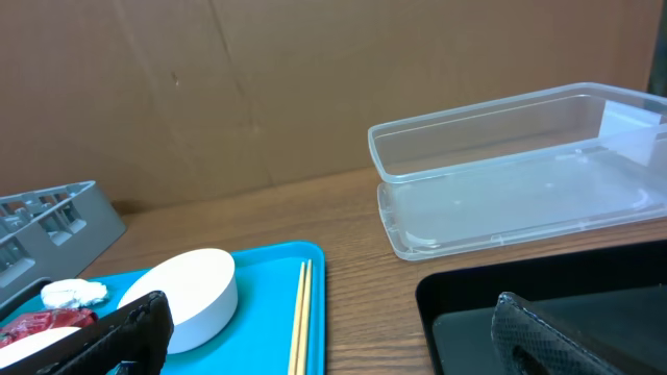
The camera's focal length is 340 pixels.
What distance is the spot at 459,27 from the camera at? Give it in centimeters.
about 52.1 centimeters
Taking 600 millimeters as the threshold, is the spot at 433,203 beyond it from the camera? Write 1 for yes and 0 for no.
0
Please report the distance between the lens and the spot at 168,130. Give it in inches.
about 23.8 inches
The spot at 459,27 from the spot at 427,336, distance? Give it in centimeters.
about 46.4 centimeters
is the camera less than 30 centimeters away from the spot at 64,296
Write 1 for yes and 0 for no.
0
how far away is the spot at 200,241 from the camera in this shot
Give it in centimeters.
about 52.4 centimeters
